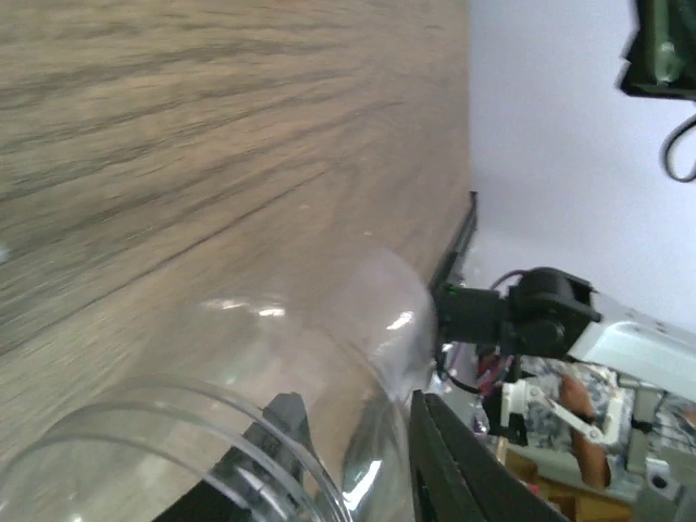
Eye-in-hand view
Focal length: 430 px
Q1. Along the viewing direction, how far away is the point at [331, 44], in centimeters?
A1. 22.7 cm

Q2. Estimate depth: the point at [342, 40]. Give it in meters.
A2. 0.237 m

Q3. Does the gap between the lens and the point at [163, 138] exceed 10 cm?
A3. yes

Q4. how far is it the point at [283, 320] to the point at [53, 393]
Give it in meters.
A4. 0.098 m

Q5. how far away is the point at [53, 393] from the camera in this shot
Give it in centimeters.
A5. 10.5 cm

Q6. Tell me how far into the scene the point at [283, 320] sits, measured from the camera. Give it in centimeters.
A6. 19.3 cm

